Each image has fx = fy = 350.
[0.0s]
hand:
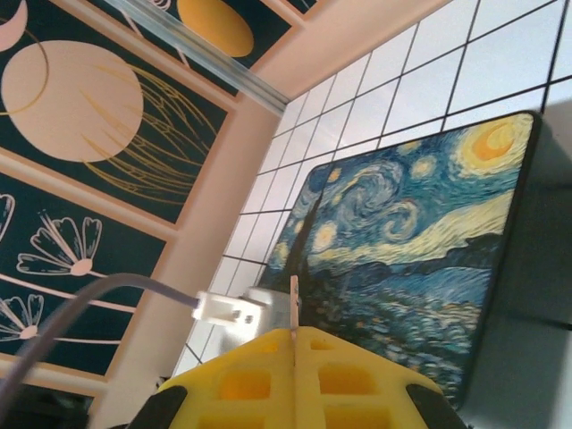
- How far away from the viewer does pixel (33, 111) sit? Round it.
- I'd estimate 69 cm.
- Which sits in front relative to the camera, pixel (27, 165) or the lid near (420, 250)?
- The lid near (420, 250) is closer.
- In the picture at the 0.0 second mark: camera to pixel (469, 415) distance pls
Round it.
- Maybe 16 cm.
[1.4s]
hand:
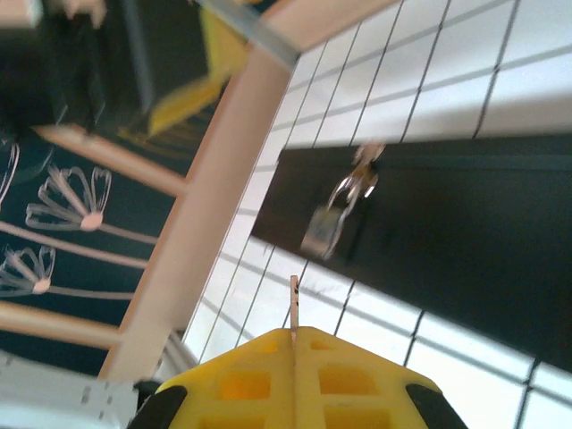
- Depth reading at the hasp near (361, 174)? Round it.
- 21 cm, roughly.
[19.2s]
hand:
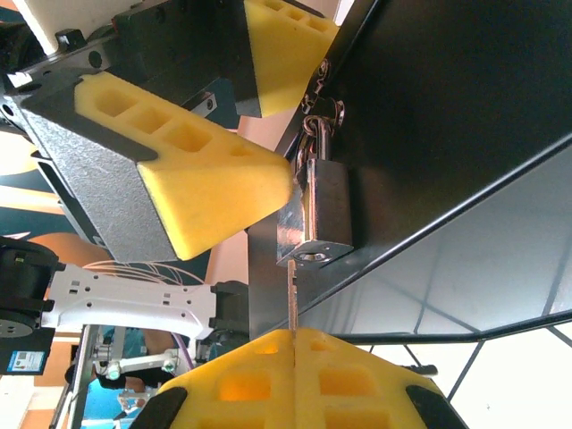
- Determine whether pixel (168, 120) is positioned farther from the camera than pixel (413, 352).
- No
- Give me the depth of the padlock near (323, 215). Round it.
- About 10 cm.
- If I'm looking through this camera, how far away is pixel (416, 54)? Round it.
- It's roughly 9 cm from the lens.
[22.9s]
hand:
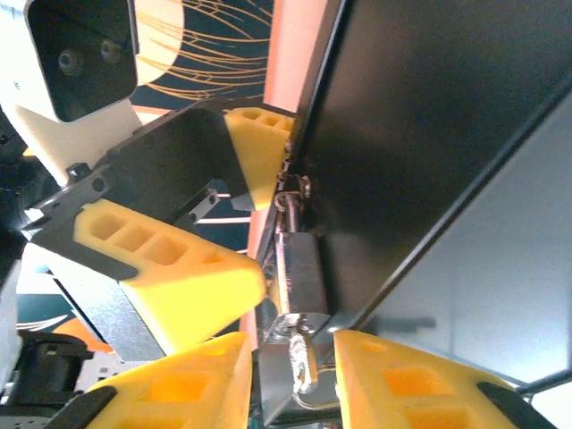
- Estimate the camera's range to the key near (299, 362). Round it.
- I'd estimate 10 cm.
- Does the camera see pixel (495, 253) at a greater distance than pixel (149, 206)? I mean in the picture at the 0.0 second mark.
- No
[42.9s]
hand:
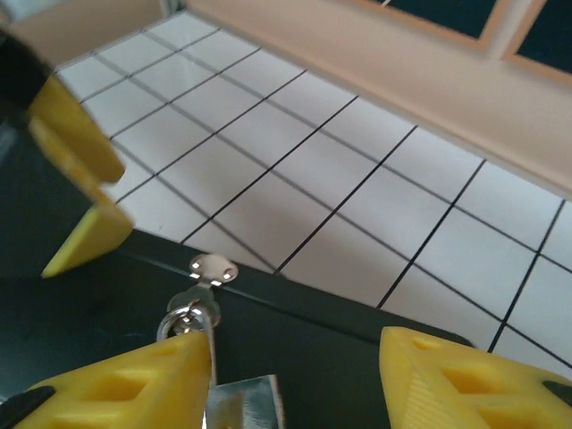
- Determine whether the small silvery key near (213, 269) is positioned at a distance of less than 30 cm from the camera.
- Yes
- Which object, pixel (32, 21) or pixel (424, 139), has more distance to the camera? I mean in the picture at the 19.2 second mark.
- Pixel (32, 21) is further.
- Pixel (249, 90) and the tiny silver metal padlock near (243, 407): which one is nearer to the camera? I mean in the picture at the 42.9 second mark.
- The tiny silver metal padlock near (243, 407) is nearer the lens.
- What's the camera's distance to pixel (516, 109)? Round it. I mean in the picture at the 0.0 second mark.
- About 31 cm.
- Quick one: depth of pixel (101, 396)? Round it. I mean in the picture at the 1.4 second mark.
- 41 cm.
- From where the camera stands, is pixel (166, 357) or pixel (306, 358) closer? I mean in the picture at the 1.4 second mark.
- Pixel (306, 358) is closer.
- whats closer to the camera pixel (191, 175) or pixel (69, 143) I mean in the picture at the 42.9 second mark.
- Going with pixel (69, 143).
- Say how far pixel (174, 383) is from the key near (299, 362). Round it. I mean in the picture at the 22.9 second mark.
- I get 4 cm.
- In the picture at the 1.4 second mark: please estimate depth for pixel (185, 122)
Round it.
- I'd say 78 cm.
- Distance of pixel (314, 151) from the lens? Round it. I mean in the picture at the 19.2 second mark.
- 12 cm or so.
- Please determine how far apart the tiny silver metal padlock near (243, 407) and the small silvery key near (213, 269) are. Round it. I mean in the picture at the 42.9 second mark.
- My estimate is 6 cm.
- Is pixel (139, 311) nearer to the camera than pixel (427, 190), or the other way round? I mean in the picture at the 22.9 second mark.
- Pixel (427, 190) is nearer the lens.
